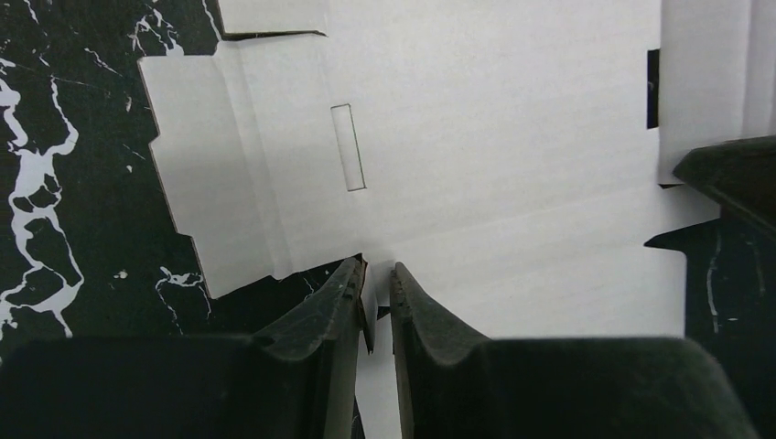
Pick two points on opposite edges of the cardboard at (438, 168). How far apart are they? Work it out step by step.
True span ≈ 19.8 cm
Opposite edges: (158, 168), (657, 168)
Apparent span = 657 − 158 = 499 px
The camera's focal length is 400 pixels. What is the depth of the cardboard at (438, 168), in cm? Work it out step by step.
Depth = focal length × true span / apparent span = 400 × 19.8 / 499 = 15.9 cm
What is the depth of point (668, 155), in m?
0.165
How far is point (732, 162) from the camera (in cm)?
14.4
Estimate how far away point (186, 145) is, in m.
0.135
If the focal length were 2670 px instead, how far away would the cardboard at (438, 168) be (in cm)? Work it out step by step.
Depth = focal length × true span / apparent span = 2670 × 19.8 / 499 = 105.9 cm
